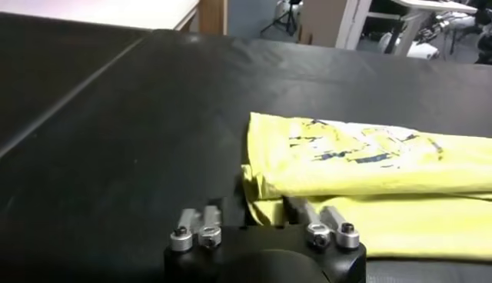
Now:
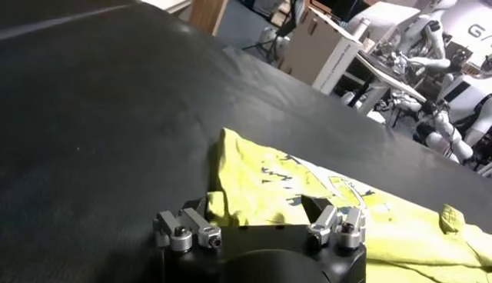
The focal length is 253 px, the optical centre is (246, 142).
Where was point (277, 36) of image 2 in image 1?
[292, 5]
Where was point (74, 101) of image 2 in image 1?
[123, 129]
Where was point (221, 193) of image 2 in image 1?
[248, 165]
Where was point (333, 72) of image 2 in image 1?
[354, 22]
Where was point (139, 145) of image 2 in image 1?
[178, 147]
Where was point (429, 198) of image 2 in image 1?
[479, 117]
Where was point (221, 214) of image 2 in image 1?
[250, 179]
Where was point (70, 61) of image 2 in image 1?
[112, 100]
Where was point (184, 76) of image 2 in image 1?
[201, 81]
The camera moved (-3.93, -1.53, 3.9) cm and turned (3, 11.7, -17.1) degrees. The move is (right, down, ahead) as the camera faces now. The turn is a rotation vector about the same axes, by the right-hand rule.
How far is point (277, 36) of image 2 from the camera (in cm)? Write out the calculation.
Same point in image 1: (292, 5)
Lens distortion: small
Without the rotation = (292, 5) rotated by (-3, -11.7, 17.1) degrees = (274, 36)
Parallax in x = 274 - 277 = -3 px, too small to triangulate
Depth by eye ≈ 341.4 cm
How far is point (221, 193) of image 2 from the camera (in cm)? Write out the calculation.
Same point in image 1: (248, 165)
Lens distortion: small
Without the rotation = (248, 165) rotated by (-3, -11.7, 17.1) degrees = (187, 171)
Parallax in x = 187 - 221 = -34 px
Pixels from centre = 187 - 246 = -59 px
Depth = (focal length * move right - pixels from centre * move ahead) / parallax = (253 * (-3.93) - (-59) * 3.9) / (-34) = (-994.29 - (-230.1)) / (-34) = -764.19 / (-34) = 22.5 cm
